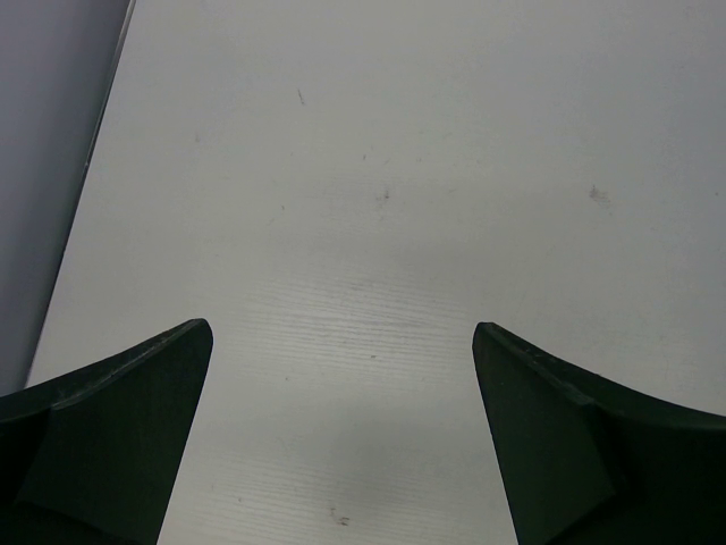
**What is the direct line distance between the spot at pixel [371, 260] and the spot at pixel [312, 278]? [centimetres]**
5.4 cm

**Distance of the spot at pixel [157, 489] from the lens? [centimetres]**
10.9 cm

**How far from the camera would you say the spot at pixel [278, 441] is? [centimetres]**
36.1 cm

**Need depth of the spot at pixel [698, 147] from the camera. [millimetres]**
408 mm

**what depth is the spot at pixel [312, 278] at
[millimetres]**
392 mm

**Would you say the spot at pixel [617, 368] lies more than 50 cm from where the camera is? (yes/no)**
no

